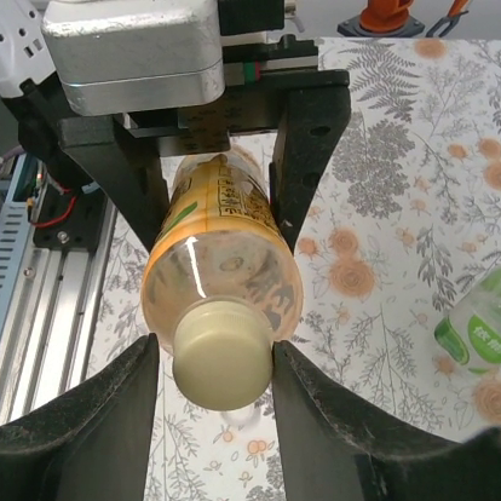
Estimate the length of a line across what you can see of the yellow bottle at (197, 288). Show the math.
Real size ≈ 5.7 cm
Endpoints: (143, 309), (291, 253)
Size in the image = √((291 − 143)² + (309 − 253)²) = 158 px
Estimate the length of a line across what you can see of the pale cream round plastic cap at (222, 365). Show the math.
Real size ≈ 3.4 cm
Endpoints: (222, 300), (222, 410)
Size in the image = 410 − 300 = 110 px
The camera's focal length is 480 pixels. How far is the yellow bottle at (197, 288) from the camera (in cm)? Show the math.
Distance = focal length × real size ÷ size in the image = 480 × 5.7 ÷ 158 = 17.3 cm
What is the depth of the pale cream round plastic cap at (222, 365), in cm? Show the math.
Distance = focal length × real size ÷ size in the image = 480 × 3.4 ÷ 110 = 14.8 cm
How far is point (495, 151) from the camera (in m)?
0.55
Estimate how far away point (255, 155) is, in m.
0.56
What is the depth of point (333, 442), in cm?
7.2
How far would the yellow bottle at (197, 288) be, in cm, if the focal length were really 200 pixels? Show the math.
Distance = focal length × real size ÷ size in the image = 200 × 5.7 ÷ 158 = 7.2 cm
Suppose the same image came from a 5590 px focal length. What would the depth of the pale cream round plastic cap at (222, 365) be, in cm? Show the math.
Distance = focal length × real size ÷ size in the image = 5590 × 3.4 ÷ 110 = 172.8 cm
